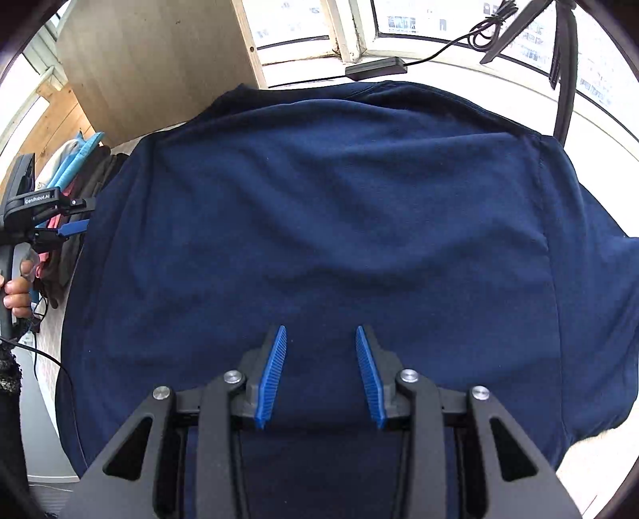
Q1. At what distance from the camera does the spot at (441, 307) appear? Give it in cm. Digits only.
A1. 11.2

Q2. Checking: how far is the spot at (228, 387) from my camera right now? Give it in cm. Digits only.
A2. 7.0

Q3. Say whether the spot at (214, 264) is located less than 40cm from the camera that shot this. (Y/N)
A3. Y

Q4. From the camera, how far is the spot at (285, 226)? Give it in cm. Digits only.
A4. 14.7

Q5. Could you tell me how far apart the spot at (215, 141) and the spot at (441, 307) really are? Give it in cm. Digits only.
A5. 23.4

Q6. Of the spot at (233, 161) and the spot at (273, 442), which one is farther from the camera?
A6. spot at (233, 161)

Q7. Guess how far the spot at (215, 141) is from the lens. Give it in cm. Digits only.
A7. 20.2

